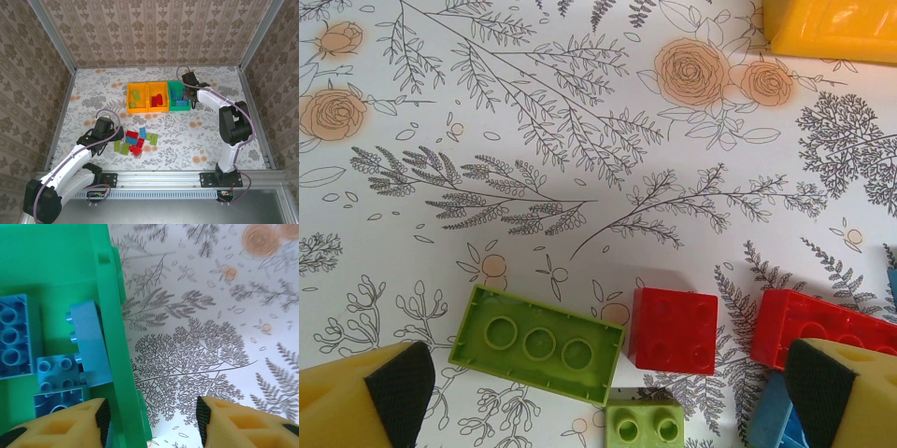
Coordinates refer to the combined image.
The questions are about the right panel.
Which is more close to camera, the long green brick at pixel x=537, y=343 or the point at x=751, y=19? The long green brick at pixel x=537, y=343 is nearer.
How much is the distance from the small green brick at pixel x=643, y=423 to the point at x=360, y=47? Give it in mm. The distance is about 216 mm.
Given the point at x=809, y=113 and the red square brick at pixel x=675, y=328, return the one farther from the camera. My answer is the point at x=809, y=113.
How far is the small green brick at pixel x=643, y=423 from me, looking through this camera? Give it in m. 0.145 m from the camera.
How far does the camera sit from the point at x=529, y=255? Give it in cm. About 16.4 cm.
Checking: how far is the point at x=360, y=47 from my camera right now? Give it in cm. It's roughly 17.6 cm from the lens.
